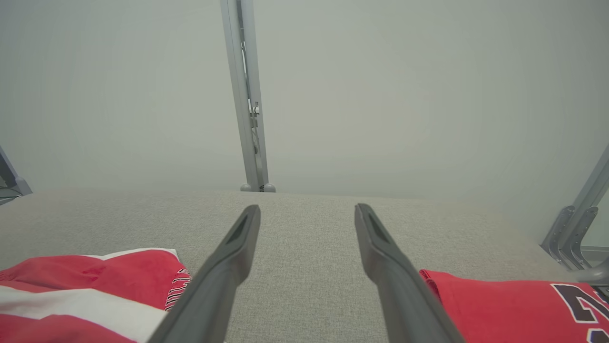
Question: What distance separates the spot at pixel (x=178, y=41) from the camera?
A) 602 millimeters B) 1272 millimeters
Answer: A)

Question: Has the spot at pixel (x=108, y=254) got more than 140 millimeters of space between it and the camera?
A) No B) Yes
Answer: B)

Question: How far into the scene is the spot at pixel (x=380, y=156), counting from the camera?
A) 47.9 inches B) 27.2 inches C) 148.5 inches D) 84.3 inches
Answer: B)

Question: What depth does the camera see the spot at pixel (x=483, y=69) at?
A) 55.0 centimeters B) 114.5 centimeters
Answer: A)

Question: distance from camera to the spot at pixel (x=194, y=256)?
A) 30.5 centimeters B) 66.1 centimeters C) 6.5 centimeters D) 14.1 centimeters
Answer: A)

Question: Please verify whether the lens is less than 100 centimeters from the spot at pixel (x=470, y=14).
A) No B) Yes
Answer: B)

